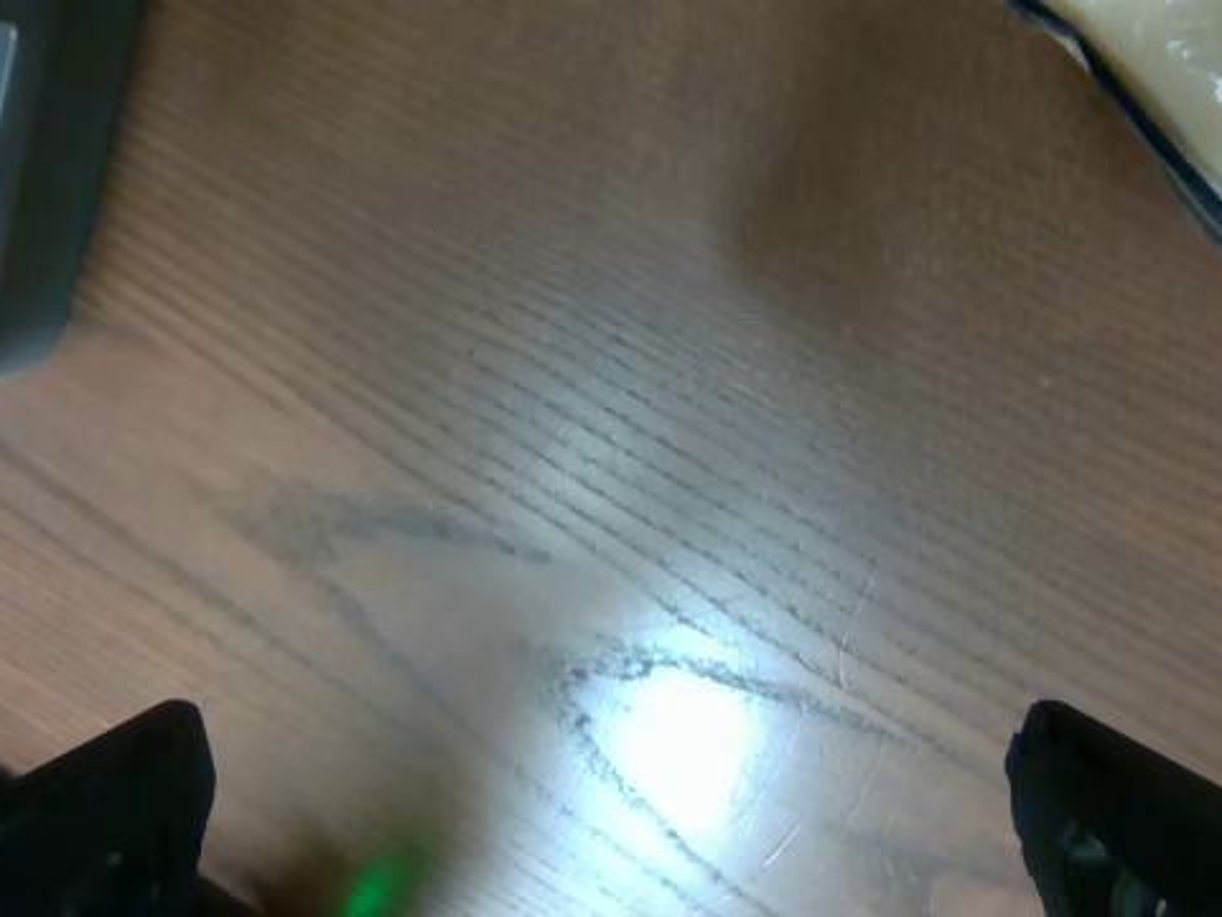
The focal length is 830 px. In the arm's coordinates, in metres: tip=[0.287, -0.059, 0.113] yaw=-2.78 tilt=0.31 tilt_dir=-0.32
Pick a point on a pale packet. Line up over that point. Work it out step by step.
Pale packet: pixel (1207, 103)
Where the gripper would land: (715, 467)
Error right in the picture ≈ 0.081 m
Error up in the picture ≈ 0.079 m
Picture right, in the arm's axes = (cos(yaw), sin(yaw)) = (cos(-2.78), sin(-2.78)) = (-0.935, -0.354)
Picture up, in the arm's axes = (-sin(yaw), cos(yaw)) = (0.354, -0.935)
Move = error right × picture right + error up × picture up = 0.081 × (-0.935, -0.354) + 0.079 × (0.354, -0.935) = (-0.048, -0.103) m
New position = tip + move = (0.287, -0.059) + (-0.048, -0.103) = (0.239, -0.162) m
Length of the move = √((-0.048)² + (-0.103)²) = 0.114 m
Lined up to begin with (within 0.02 m)? 0.114 ≥ 0.02, so no
